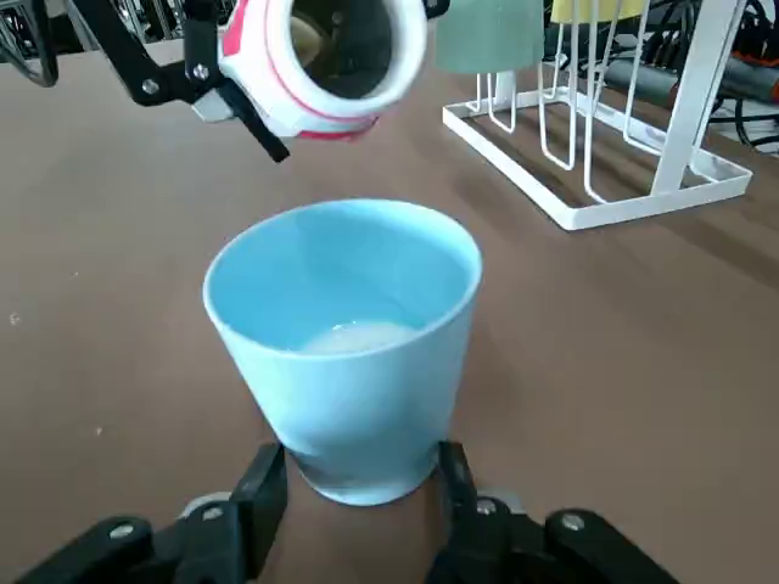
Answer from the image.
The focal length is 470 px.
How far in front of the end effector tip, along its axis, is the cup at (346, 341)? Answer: 1.8 cm
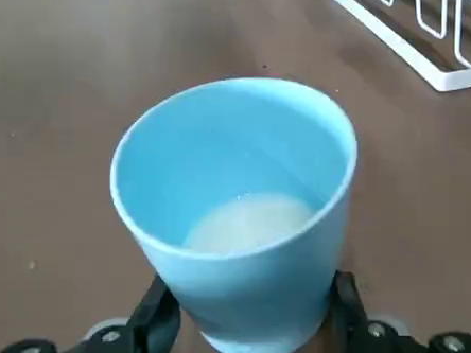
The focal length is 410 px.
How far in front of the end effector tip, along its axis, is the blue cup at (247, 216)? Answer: 0.8 cm
